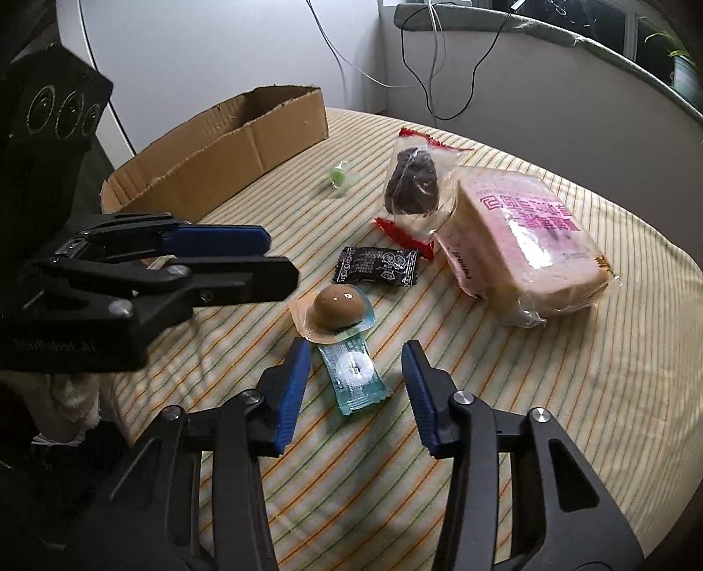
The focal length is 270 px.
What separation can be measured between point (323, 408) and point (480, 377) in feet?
0.259

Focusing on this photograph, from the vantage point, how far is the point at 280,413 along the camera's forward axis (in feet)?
0.229

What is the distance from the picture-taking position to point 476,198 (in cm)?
14.7

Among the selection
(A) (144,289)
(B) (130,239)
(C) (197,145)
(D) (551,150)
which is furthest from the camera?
(D) (551,150)

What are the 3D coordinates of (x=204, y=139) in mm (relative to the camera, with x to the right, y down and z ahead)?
(-212, -198, 307)

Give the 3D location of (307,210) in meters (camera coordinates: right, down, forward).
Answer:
(-0.037, -0.054, 0.210)

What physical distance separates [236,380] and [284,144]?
227 millimetres

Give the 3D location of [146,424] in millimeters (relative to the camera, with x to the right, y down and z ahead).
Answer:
(-127, 90, 111)

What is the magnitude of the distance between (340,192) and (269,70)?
1.233 feet

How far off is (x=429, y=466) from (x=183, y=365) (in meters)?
0.148

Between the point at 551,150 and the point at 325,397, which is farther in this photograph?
the point at 551,150

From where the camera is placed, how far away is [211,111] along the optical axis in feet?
0.970

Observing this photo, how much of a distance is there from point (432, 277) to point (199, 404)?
15.7 cm

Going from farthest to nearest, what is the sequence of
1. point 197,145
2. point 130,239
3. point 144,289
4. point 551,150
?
point 551,150, point 197,145, point 130,239, point 144,289

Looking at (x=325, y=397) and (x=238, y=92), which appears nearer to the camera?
(x=325, y=397)

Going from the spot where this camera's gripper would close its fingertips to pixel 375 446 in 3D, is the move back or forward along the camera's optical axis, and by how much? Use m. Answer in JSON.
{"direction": "back", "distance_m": 0.024}

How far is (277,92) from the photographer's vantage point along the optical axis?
295mm

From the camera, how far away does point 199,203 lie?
0.689 feet

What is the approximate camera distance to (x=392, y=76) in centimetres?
55.7

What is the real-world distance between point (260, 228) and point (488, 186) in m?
0.139

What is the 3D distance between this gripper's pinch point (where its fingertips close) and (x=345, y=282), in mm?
48

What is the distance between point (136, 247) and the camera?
0.106m

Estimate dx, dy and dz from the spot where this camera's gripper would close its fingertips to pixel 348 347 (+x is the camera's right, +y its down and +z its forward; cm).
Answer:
(-0.3, -0.2, 0.2)

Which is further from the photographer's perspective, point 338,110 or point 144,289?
point 338,110

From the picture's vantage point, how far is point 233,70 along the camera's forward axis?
0.326m

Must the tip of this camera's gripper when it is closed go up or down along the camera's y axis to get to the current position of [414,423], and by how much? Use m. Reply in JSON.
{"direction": "down", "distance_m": 0.031}

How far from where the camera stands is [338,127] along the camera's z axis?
1.005 ft
